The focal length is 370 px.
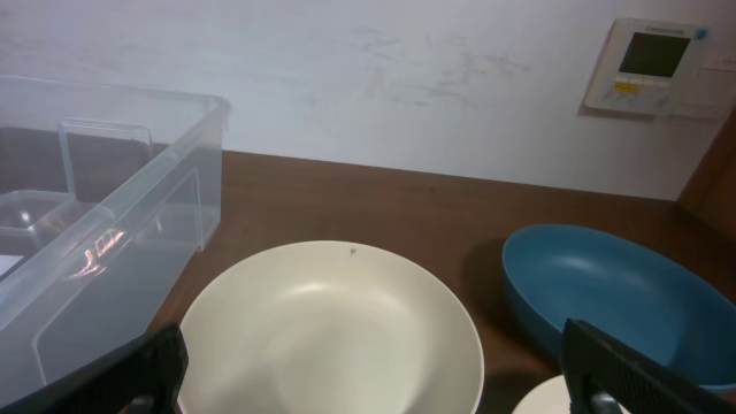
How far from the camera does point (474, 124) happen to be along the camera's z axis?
0.588 m

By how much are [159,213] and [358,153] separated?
1.276 feet

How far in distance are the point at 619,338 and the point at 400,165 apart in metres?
0.385

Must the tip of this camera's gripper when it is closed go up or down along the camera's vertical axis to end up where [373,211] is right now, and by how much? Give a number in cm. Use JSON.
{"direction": "up", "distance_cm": 2.8}

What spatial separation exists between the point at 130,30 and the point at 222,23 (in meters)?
0.139

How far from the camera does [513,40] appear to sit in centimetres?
52.5

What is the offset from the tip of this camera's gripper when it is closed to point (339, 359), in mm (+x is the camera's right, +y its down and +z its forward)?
(-19, 84, 193)

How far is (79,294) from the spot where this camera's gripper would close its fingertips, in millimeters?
175

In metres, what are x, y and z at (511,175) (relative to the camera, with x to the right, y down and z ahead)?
(0.246, -0.051, 0.625)

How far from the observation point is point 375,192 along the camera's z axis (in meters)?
0.543

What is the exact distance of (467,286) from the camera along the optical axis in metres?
0.381

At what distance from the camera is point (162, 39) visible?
1.803 ft

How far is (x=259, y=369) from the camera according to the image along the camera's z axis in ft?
0.893

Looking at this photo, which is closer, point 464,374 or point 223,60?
point 464,374

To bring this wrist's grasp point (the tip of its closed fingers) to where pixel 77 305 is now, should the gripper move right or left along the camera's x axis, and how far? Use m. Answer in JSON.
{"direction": "left", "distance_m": 0.148}

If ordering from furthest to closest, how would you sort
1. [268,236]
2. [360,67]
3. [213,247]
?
[360,67], [268,236], [213,247]

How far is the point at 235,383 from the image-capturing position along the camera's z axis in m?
0.260

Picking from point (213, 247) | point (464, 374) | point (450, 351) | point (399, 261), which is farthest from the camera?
point (213, 247)

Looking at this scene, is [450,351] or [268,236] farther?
[268,236]

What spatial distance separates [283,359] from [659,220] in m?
0.597

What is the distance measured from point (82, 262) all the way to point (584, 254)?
45.3 centimetres

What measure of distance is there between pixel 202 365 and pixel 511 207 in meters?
0.455

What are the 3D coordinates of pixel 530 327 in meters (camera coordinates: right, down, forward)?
(0.134, 0.098, 0.299)

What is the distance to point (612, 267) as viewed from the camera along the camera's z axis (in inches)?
16.00

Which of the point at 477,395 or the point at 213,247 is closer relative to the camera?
the point at 477,395

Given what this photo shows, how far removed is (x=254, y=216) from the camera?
45.1 cm

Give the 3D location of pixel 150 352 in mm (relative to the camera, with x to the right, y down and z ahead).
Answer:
(-47, 32, 80)
